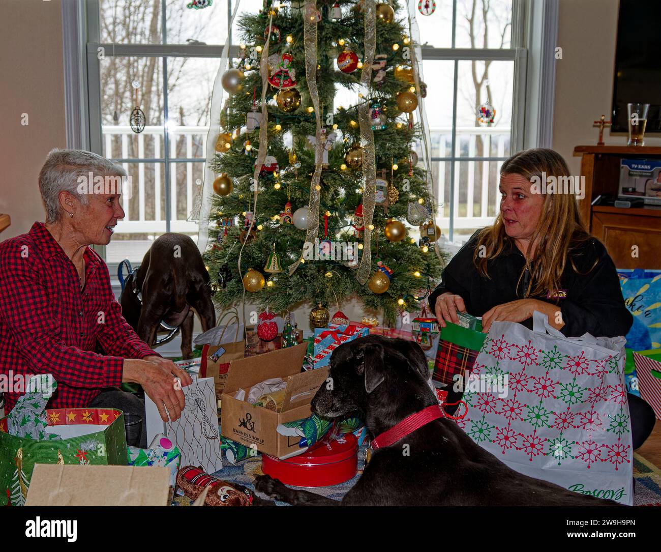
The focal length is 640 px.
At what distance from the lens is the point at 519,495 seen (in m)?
1.41

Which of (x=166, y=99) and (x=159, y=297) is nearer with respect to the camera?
(x=159, y=297)

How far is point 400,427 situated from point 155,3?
10.7ft

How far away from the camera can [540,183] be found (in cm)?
226

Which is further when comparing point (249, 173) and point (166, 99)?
point (166, 99)

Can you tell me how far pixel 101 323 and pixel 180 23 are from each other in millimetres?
2409

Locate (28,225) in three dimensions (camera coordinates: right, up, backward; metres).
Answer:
(-1.78, 0.30, -3.76)

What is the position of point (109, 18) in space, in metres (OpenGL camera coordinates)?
(-1.33, 1.55, -3.84)

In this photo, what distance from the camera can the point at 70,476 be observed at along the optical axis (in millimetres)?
1291

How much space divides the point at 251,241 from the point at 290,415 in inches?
49.9

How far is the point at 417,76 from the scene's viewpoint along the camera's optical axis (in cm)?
327

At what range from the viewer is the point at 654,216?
359 centimetres

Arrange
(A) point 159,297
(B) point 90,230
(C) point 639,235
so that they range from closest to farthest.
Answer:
(B) point 90,230 → (A) point 159,297 → (C) point 639,235

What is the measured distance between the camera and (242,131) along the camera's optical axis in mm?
3385

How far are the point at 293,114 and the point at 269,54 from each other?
0.33 m

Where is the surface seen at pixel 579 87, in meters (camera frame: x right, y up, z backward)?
(1.64, 1.24, -4.20)

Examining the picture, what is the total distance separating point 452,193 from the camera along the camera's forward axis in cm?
438

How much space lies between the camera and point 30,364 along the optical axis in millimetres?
1911

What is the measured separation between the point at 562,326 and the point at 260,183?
5.79 ft

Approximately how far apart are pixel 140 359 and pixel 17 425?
1.59 feet

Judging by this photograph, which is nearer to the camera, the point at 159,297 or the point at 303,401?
the point at 303,401

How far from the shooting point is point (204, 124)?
13.2 ft

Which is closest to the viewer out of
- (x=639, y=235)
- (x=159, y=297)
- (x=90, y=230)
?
(x=90, y=230)
